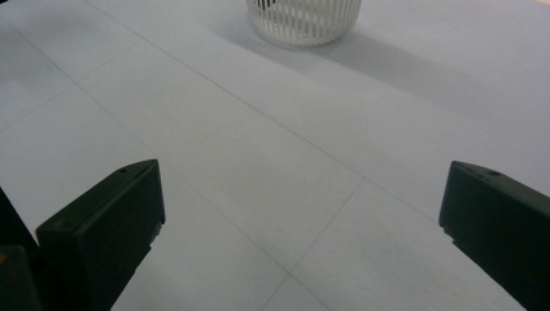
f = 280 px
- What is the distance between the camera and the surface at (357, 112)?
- 0.255 meters
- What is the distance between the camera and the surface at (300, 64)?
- 0.293 meters
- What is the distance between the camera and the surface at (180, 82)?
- 0.295 meters
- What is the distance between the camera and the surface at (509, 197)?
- 0.069 meters
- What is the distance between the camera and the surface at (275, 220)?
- 0.209 meters
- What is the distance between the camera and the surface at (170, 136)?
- 0.259 meters
